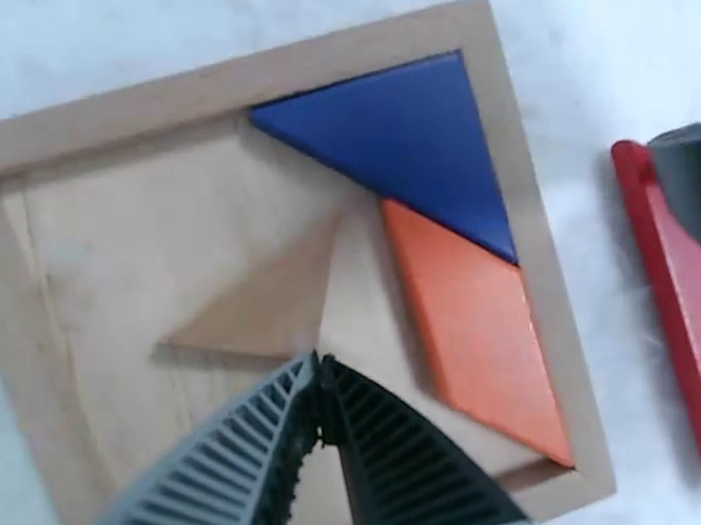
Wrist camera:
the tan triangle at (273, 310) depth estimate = 4.9 in
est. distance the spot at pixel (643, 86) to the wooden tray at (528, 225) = 1.9 in
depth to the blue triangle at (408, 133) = 4.7 in
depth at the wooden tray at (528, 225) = 4.9 in
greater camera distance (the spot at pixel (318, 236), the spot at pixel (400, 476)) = The spot at pixel (318, 236)
